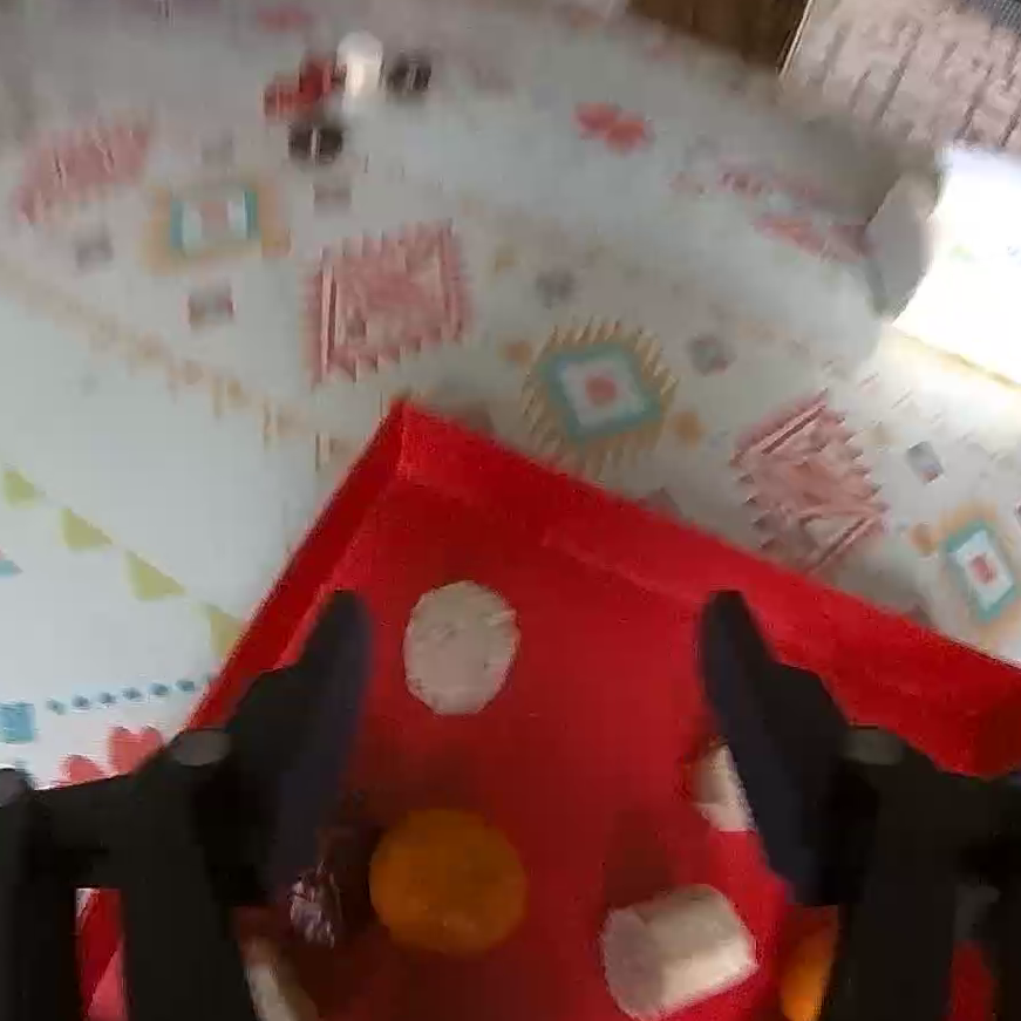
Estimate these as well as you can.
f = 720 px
Q1. Which edge of the photo, right or left, is the red tray at pixel <832, 623> nearer to?
A1. right

Q2. Compared with the right side of the image, does the left side show less or more of the red tray at pixel <832, 623>?
A2. less

Q3. Assuming x increases rightward, does the white box at pixel <999, 267> have a larger x-coordinate than the image's centre pixel?
A3. yes

